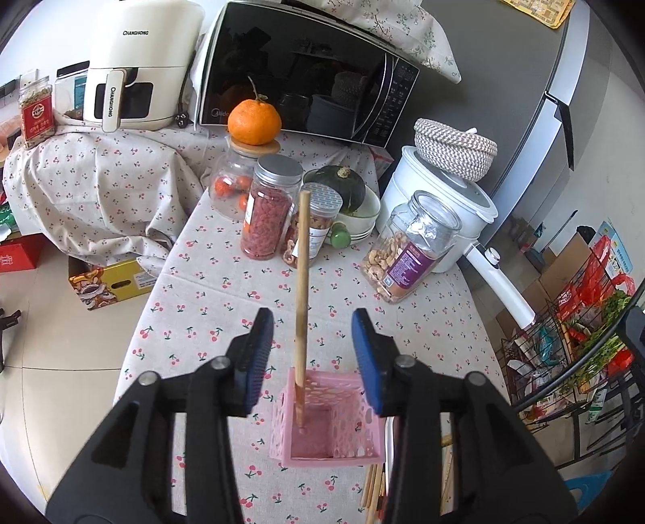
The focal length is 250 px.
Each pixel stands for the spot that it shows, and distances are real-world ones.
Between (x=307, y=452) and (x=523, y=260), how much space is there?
8.518 ft

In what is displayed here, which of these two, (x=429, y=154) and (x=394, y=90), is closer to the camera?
(x=429, y=154)

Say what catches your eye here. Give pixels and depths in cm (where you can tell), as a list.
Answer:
- microwave [306, 77]: 38.0 cm
- pink basket [365, 427]: 16.1 cm
- wooden chopstick [301, 282]
- white pot [398, 186]: 43.3 cm
- air fryer [137, 65]
- table [226, 290]: 30.6 cm

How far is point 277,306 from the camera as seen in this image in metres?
0.32

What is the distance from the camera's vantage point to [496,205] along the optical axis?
1.585 feet

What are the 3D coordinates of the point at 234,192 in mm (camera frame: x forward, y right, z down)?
(384, -125, -99)

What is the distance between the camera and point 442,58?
36.7 centimetres

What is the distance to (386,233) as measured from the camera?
0.36 metres

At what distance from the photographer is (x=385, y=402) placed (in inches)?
2.61

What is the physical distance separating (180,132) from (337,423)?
532mm

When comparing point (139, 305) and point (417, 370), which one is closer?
point (417, 370)

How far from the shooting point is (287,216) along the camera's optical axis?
1.043ft

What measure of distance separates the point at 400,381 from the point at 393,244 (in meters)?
0.30

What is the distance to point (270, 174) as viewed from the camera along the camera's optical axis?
0.871 ft

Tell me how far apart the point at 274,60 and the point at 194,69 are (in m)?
0.17

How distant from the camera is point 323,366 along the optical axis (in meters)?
0.28

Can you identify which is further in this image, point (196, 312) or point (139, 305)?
point (139, 305)

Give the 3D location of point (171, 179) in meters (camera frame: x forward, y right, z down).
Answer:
(0.407, -0.270, -0.142)
